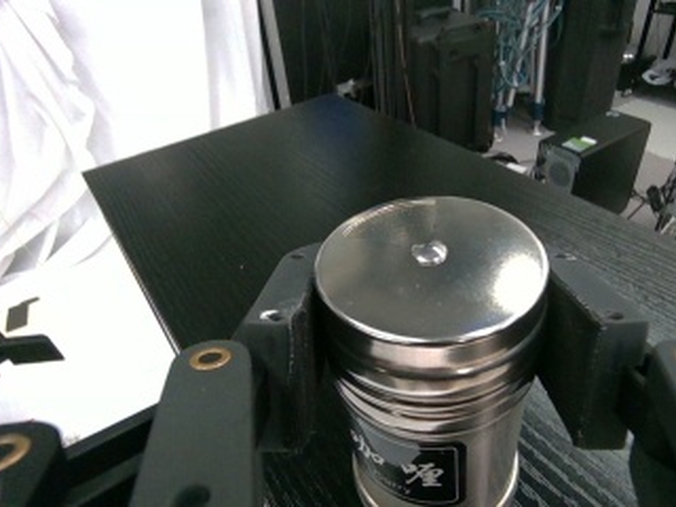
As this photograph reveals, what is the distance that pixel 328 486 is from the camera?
0.429ft

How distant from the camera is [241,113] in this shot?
1.828 meters

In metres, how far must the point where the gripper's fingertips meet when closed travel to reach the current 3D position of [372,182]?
0.161

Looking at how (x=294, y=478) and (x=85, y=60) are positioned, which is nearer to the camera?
(x=294, y=478)

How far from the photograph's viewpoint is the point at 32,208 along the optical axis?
5.353ft

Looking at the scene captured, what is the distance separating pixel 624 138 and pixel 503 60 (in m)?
0.792

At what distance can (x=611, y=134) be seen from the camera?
1459 millimetres

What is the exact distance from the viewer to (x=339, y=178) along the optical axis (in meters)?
0.272

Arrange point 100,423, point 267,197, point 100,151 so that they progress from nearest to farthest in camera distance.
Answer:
point 267,197
point 100,423
point 100,151

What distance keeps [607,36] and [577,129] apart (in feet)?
2.522

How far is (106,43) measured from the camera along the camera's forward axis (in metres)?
1.570

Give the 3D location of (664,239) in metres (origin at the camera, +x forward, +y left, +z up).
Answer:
(0.196, -0.149, 0.006)

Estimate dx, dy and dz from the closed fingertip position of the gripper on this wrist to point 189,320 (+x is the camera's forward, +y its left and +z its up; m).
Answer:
(0.081, 0.079, -0.021)

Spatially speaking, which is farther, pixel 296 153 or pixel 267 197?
pixel 296 153

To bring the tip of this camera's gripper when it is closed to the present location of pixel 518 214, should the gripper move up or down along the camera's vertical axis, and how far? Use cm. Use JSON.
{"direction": "up", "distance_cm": 2.6}

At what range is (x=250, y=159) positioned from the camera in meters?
0.304

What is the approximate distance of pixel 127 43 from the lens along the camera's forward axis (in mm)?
1598

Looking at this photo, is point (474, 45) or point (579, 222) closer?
point (579, 222)

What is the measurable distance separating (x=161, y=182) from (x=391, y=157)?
14.3cm

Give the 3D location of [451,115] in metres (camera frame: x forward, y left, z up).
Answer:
(1.969, -0.497, 0.606)

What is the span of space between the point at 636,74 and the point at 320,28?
6.497ft

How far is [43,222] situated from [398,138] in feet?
5.533

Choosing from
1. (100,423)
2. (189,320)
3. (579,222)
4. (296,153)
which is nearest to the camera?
(189,320)

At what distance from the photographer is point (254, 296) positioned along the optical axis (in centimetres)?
19.8

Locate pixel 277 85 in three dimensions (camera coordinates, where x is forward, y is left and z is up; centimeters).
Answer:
(192.6, 24.3, 69.5)

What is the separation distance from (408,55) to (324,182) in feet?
5.530

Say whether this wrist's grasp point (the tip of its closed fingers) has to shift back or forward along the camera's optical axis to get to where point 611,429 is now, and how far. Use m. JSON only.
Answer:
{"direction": "back", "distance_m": 0.040}
